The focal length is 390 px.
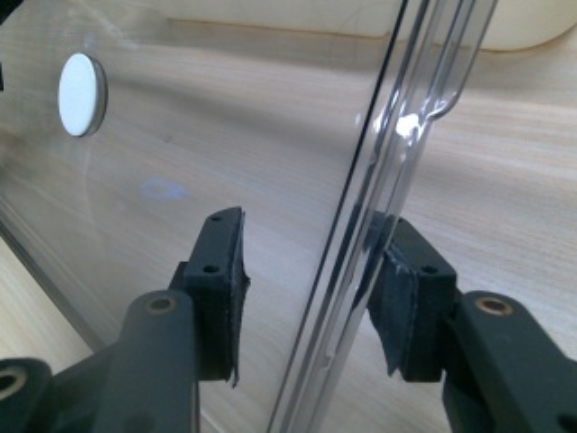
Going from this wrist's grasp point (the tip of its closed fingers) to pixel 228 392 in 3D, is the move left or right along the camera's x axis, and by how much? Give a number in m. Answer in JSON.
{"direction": "left", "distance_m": 0.025}

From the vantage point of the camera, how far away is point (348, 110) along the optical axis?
0.625 ft

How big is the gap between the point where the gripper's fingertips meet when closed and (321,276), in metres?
0.038

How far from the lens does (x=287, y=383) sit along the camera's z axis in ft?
0.407

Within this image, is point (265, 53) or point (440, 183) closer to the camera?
point (440, 183)

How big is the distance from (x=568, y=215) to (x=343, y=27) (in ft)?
0.456

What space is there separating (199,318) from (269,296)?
0.281ft

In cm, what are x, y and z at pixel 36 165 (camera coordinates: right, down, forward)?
(-18.2, -3.7, 27.3)

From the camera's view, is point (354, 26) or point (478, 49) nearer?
point (478, 49)

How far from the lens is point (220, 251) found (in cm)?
8.0

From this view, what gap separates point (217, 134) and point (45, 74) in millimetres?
236

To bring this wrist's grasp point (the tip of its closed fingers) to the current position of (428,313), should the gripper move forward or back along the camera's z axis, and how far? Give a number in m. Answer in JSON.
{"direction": "back", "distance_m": 0.038}

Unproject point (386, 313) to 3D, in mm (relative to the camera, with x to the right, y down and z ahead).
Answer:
(21, 21, 85)

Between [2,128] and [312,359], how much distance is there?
1.121 feet

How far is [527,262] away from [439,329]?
7.4 centimetres

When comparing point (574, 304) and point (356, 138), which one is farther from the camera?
point (356, 138)

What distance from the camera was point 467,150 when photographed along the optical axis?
158mm

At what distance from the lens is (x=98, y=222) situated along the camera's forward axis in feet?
0.715

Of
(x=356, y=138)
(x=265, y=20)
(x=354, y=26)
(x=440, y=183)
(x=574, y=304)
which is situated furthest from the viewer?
(x=265, y=20)

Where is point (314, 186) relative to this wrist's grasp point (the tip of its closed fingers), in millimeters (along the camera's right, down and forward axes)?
(9, -20, 63)

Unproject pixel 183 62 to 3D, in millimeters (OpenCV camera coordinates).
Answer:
(-73, -107, 267)

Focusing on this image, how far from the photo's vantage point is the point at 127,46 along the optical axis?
31.1 centimetres

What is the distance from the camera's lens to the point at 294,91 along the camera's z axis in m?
0.211

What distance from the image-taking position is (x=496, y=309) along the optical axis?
7.1 centimetres

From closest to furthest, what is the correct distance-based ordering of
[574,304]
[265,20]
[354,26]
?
[574,304] → [354,26] → [265,20]

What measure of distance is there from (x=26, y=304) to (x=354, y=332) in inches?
7.23

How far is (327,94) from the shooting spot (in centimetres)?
20.1
